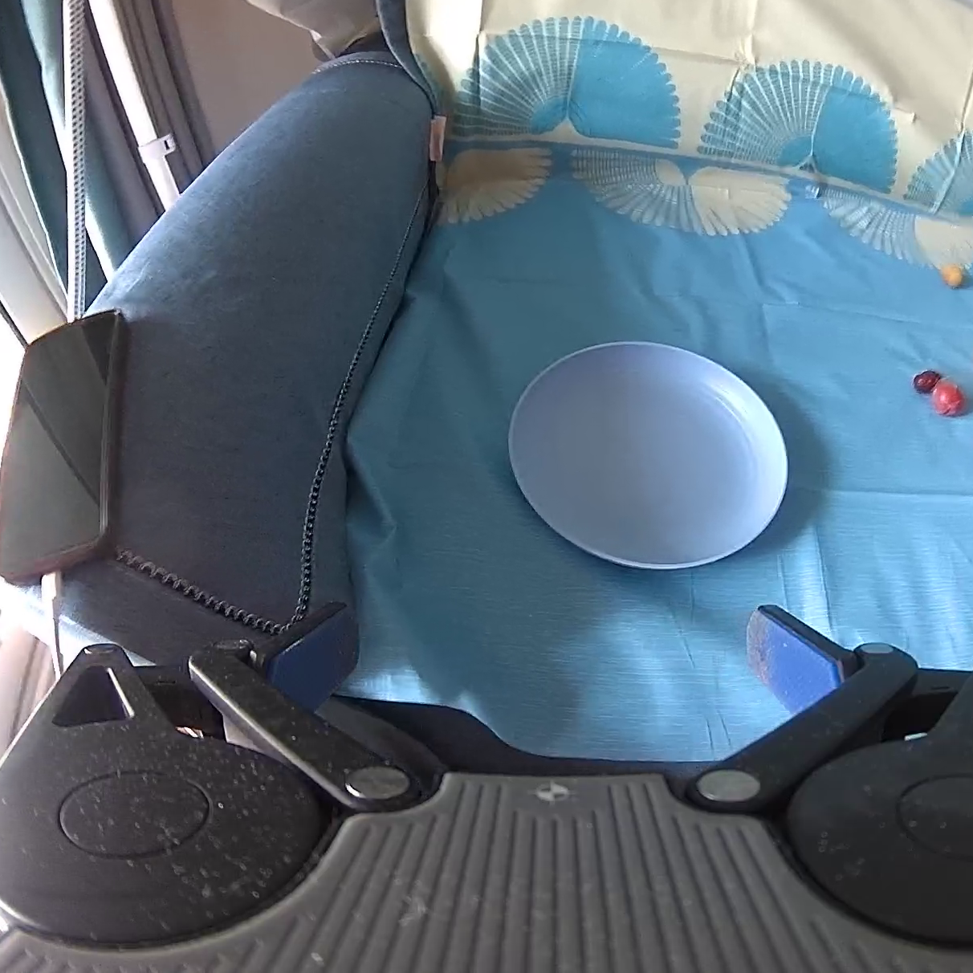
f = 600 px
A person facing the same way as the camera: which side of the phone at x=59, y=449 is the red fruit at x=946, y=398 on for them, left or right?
right

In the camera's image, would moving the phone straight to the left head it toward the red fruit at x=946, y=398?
no

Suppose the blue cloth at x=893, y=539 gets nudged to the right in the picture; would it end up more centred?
no

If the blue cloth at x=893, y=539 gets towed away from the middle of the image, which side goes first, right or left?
right

